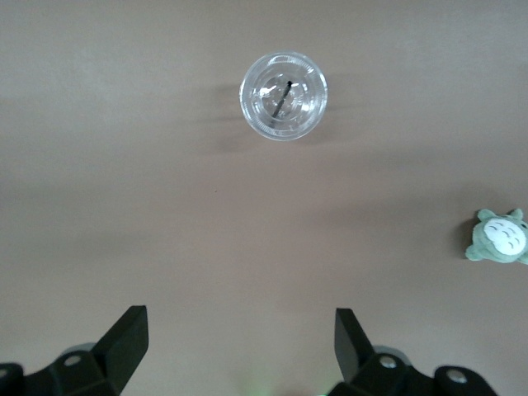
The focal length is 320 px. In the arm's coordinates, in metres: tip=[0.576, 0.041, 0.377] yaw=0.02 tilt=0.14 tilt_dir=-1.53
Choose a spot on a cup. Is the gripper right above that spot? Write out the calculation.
Cup: at (283, 97)
Spot straight below the gripper: (256, 176)
Offset right in the image ≈ 0.035 m
Offset up in the image ≈ 0.119 m
Image right, in the arm's axes = (cos(yaw), sin(yaw)) = (cos(0.02), sin(0.02)) = (1.000, 0.020)
Image up, in the arm's axes = (-sin(yaw), cos(yaw)) = (-0.020, 1.000)
Move = offset right · image right + offset up · image up = 0.035 · (1.000, 0.020) + 0.119 · (-0.020, 1.000) = (0.033, 0.120) m
New position = tip + move = (0.576, 0.041) + (0.033, 0.120) = (0.609, 0.161) m
Distance to move = √(0.033² + 0.120²) = 0.124 m
Lined up (within 0.02 m)? 0.124 ≥ 0.02, so no
